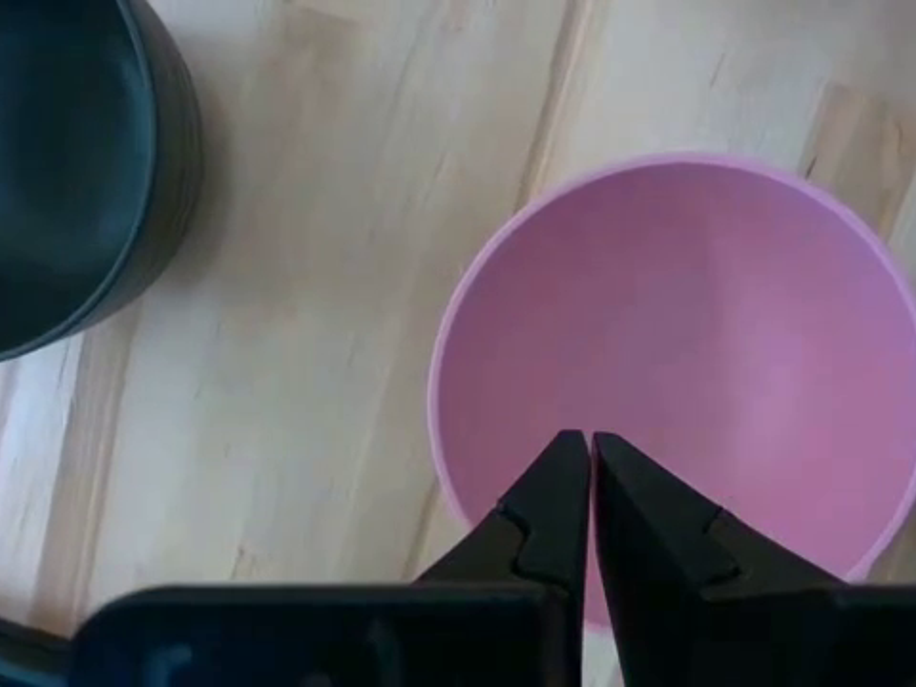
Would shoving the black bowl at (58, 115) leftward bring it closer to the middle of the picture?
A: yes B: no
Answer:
B: no
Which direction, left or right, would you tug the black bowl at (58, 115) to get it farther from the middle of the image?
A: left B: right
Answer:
A: left
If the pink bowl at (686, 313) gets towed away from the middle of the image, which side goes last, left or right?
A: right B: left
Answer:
B: left
